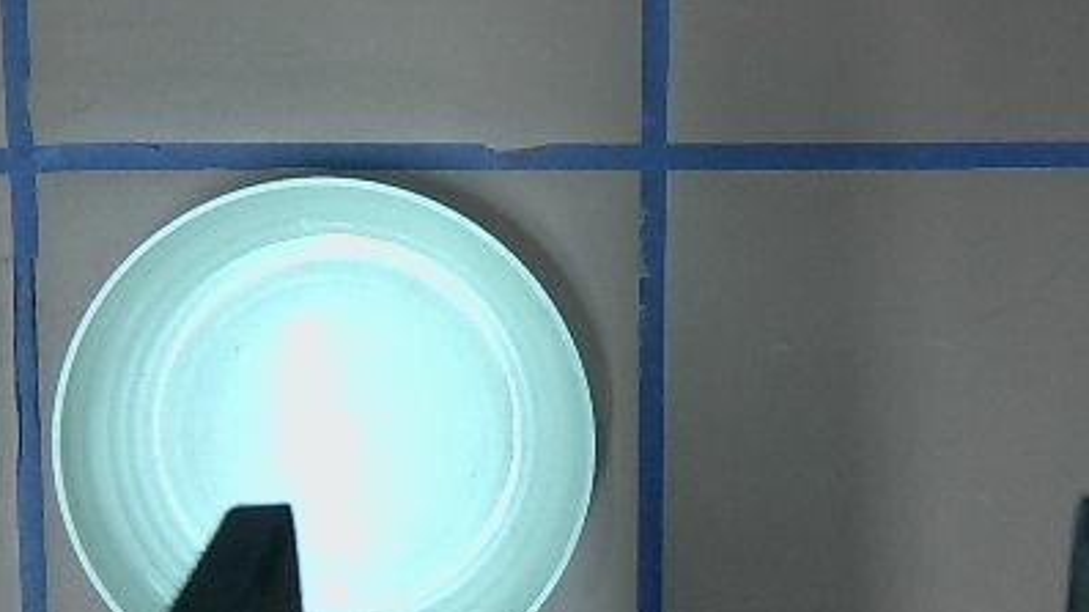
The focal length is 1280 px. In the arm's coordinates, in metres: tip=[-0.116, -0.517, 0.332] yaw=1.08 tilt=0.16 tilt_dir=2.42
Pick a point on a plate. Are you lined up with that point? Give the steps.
Plate: at (327, 347)
Where the gripper would land: (609, 289)
Offset right in the image ≈ -0.106 m
Offset up in the image ≈ -0.019 m
Image right, in the arm's axes = (cos(yaw), sin(yaw)) = (cos(1.08), sin(1.08)) = (0.471, 0.882)
Image up, in the arm's axes = (-sin(yaw), cos(yaw)) = (-0.882, 0.471)
Move = offset right * image right + offset up * image up = -0.106 * (0.471, 0.882) + (-0.019) * (-0.882, 0.471) = (-0.033, -0.102) m
Goal = tip + move = (-0.116, -0.517) + (-0.033, -0.102) = (-0.149, -0.619) m
Distance to move = sqrt((-0.033)^2 + (-0.102)^2) = 0.107 m
Lined up (within 0.02 m)? 0.107 >= 0.02, so no
